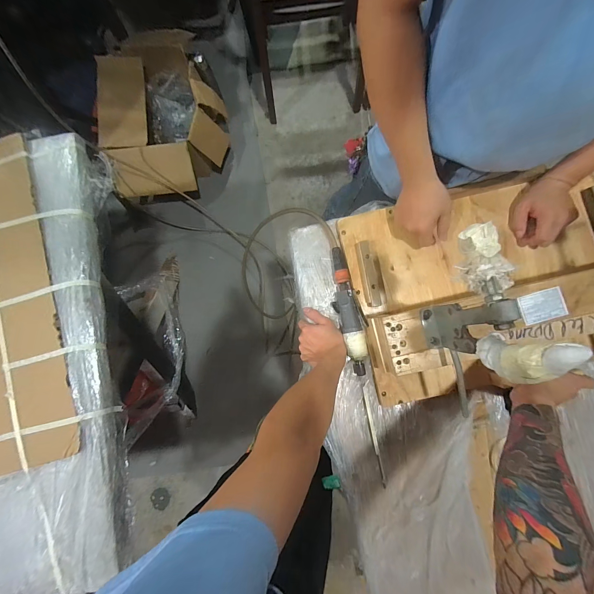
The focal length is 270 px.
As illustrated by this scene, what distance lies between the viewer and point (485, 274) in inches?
11.64

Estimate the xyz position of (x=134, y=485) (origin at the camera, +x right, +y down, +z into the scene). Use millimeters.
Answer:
(-747, 866, 1255)

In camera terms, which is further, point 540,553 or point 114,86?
point 114,86

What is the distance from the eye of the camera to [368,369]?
0.560 metres

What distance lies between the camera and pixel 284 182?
138.5cm

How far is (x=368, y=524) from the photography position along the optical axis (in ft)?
1.745

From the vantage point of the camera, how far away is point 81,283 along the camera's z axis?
60.2cm

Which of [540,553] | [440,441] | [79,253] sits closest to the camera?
[540,553]

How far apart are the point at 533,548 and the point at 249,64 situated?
6.078 feet

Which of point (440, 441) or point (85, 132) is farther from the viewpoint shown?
point (85, 132)

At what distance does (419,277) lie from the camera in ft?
1.819

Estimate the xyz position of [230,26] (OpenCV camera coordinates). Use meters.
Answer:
(-0.350, -1.417, 1.435)

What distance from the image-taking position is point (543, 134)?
39.2cm

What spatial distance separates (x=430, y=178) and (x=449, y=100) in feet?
0.332

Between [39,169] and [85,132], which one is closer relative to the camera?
[39,169]

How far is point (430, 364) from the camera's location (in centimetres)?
46.3

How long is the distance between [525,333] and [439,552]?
0.440 m

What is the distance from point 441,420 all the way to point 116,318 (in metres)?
0.933

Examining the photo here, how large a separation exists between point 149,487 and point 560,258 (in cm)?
172.6

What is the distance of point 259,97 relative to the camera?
54.54 inches

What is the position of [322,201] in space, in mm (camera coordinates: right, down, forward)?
(122, -466, 1335)

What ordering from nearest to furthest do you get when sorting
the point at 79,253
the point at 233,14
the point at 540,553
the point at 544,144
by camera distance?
the point at 540,553 → the point at 544,144 → the point at 79,253 → the point at 233,14

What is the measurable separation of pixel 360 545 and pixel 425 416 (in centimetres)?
28.1
